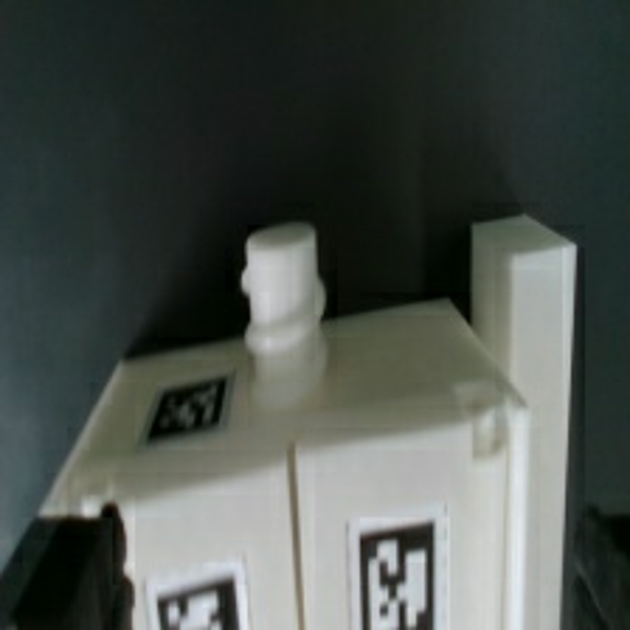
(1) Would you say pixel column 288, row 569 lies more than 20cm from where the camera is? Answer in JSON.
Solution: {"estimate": false}
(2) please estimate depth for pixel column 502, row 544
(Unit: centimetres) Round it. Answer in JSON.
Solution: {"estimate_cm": 12}
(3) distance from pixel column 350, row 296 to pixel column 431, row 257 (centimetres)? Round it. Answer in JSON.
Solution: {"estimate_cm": 3}
